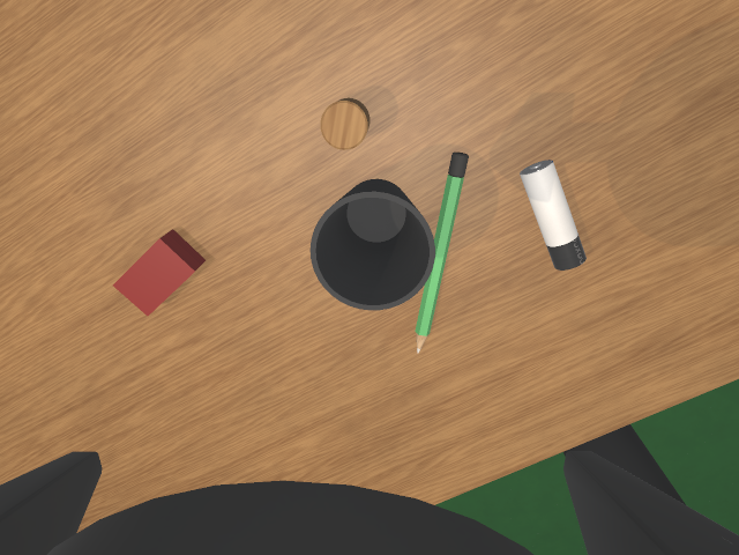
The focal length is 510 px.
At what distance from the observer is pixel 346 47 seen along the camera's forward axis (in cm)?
31.2

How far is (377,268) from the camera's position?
12.45 inches

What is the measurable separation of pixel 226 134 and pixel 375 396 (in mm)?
219

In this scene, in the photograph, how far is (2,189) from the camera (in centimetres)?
35.2

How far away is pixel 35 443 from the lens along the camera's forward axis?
43.1 centimetres

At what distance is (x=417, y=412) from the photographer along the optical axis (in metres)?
0.41

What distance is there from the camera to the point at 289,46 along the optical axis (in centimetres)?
31.3

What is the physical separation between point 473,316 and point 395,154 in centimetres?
12.9

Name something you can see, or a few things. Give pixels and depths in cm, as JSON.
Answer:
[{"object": "pencil", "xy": [441, 244], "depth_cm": 34.4}, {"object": "cup", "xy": [373, 248], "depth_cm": 34.3}, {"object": "block", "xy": [159, 272], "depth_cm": 34.5}, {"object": "cylinder", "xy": [345, 124], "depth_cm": 29.1}, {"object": "battery", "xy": [553, 215], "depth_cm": 32.3}]

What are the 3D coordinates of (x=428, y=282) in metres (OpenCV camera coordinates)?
(0.041, 0.004, 0.355)

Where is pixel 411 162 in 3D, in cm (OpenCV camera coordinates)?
(2.7, -7.5, 33.5)

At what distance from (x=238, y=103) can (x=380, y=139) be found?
0.09m

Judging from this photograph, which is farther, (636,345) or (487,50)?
(636,345)

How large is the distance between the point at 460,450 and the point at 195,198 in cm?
28.1

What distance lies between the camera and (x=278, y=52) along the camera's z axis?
1.030ft

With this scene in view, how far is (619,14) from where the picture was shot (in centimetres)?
30.0

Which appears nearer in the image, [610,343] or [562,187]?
[562,187]
